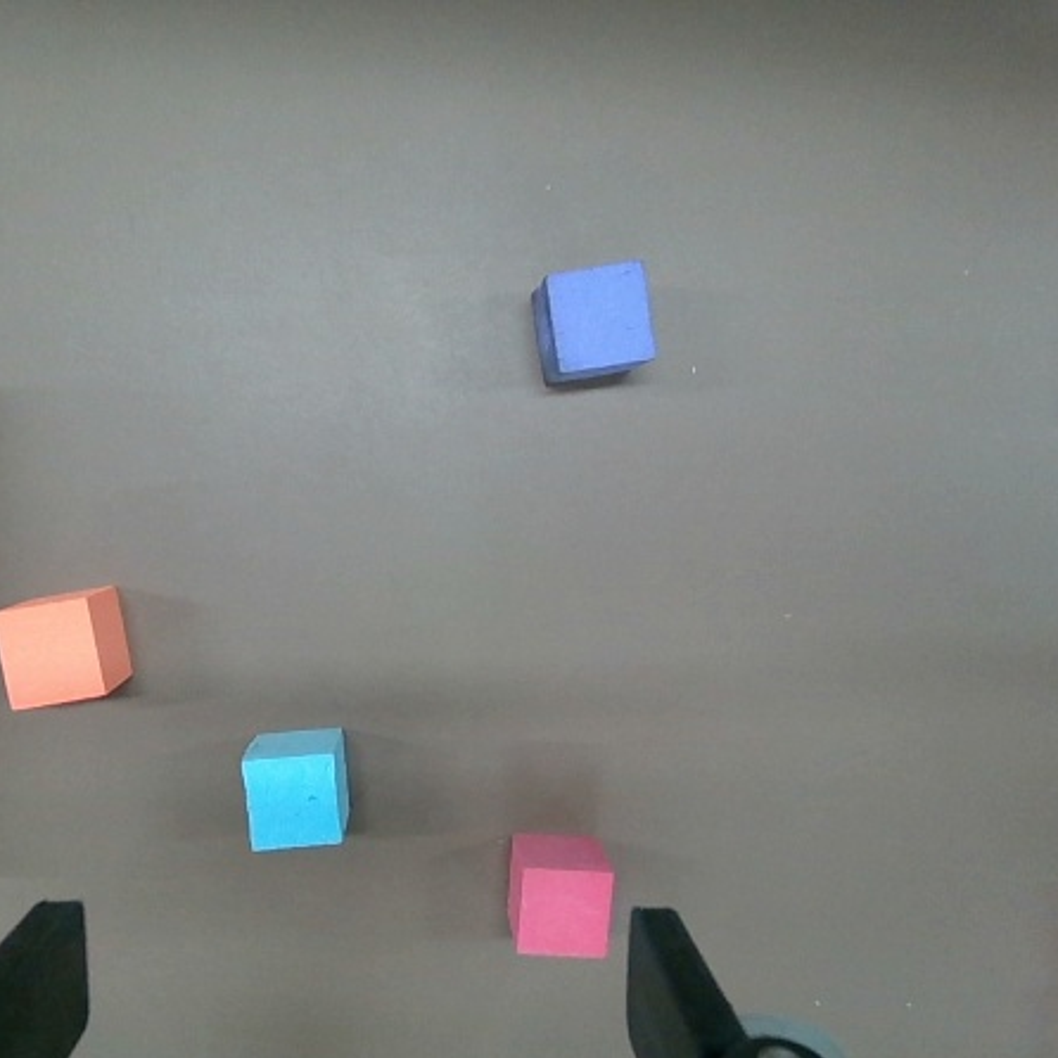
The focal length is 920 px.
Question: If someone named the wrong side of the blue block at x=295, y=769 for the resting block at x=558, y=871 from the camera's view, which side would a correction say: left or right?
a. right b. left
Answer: a

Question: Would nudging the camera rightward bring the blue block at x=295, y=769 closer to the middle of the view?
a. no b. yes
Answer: a

